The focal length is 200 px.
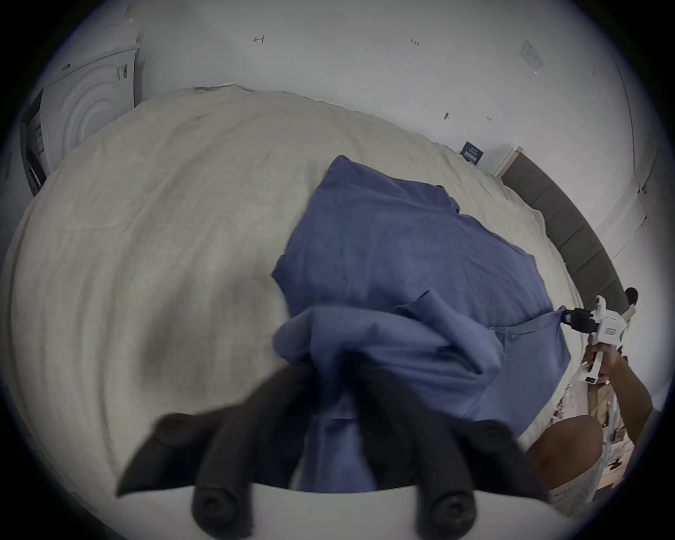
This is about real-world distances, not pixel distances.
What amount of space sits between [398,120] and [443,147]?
0.873 ft

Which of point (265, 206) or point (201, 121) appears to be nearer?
point (265, 206)

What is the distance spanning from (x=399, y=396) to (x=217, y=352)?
109mm

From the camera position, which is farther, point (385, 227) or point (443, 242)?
point (443, 242)

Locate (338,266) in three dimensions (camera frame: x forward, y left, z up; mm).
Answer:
(165, 0, 4)

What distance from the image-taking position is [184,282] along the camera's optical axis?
120 mm

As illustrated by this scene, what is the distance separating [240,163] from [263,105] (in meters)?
0.357

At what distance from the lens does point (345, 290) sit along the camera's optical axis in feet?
0.512

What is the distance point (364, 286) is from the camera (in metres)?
0.163

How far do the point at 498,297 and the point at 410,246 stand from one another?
0.161m

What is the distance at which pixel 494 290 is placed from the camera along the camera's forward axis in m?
0.223

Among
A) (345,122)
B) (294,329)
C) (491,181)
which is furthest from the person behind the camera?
(491,181)

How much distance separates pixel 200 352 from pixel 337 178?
0.728 ft

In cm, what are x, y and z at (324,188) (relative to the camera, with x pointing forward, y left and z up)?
(21.2, 1.5, 9.3)

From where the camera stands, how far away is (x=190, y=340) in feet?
0.337

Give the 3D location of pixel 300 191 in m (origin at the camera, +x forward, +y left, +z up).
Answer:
(0.212, 0.042, 0.090)

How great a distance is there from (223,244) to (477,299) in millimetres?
274

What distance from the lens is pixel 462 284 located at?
20.6cm

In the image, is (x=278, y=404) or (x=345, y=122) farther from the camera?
(x=345, y=122)

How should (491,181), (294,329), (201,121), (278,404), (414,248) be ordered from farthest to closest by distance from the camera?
(491,181)
(201,121)
(414,248)
(294,329)
(278,404)

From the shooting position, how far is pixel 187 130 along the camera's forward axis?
226 mm

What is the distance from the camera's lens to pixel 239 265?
14.2 cm

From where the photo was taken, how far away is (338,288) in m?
0.155
